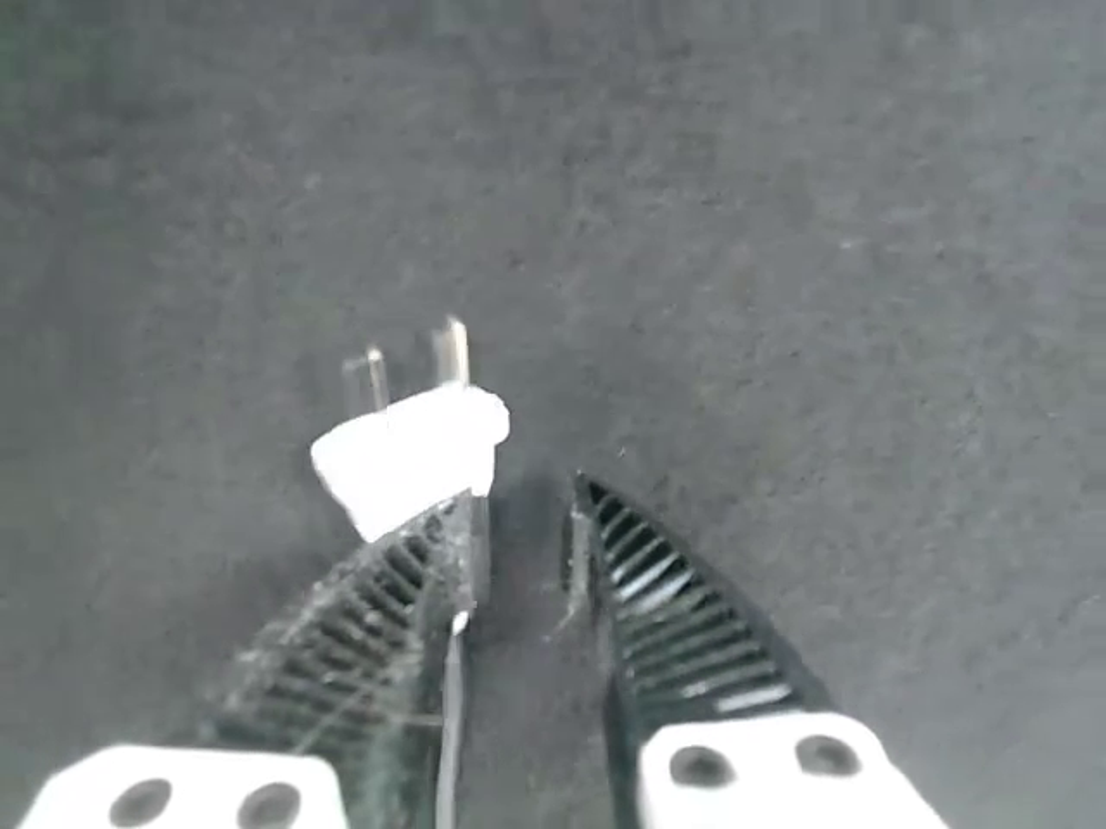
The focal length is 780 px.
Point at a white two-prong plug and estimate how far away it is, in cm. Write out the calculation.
Position in the image: (417, 441)
Edge pixels: (314, 467), (494, 394)
Size in the image = sqrt((494 - 314)**2 + (467 - 394)**2) = 194 px
Physical size ~ 3.0 cm
Distance from the camera = focal length * physical size / size in the image = 780 * 3.0 / 194 = 12.1 cm
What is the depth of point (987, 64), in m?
0.114
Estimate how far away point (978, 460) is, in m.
0.140
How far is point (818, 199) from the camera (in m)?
0.117
